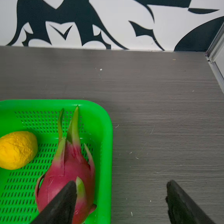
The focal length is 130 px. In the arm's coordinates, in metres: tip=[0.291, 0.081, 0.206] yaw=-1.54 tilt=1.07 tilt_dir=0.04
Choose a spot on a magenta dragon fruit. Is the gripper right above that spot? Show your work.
Magenta dragon fruit: pixel (67, 176)
Spot straight below the gripper: (123, 199)
Error right in the picture ≈ -0.082 m
Error up in the picture ≈ 0.026 m
Picture right, in the arm's axes = (cos(yaw), sin(yaw)) = (cos(-1.54), sin(-1.54)) = (0.031, -1.000)
Picture up, in the arm's axes = (-sin(yaw), cos(yaw)) = (1.000, 0.031)
Move = error right × picture right + error up × picture up = -0.082 × (0.031, -1.000) + 0.026 × (1.000, 0.031) = (0.023, 0.083) m
New position = tip + move = (0.291, 0.081) + (0.023, 0.083) = (0.314, 0.164) m
Distance to move = √(0.023² + 0.083²) = 0.086 m
Lined up (within 0.02 m)? 0.086 ≥ 0.02, so no
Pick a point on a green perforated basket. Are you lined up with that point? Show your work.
Green perforated basket: pixel (107, 135)
Spot straight below the gripper: (123, 199)
Error right in the picture ≈ -0.025 m
Error up in the picture ≈ 0.084 m
Picture right, in the arm's axes = (cos(yaw), sin(yaw)) = (cos(-1.54), sin(-1.54)) = (0.031, -1.000)
Picture up, in the arm's axes = (-sin(yaw), cos(yaw)) = (1.000, 0.031)
Move = error right × picture right + error up × picture up = -0.025 × (0.031, -1.000) + 0.084 × (1.000, 0.031) = (0.083, 0.028) m
New position = tip + move = (0.291, 0.081) + (0.083, 0.028) = (0.374, 0.109) m
Distance to move = √(0.083² + 0.028²) = 0.088 m
Lined up (within 0.02 m)? 0.088 ≥ 0.02, so no
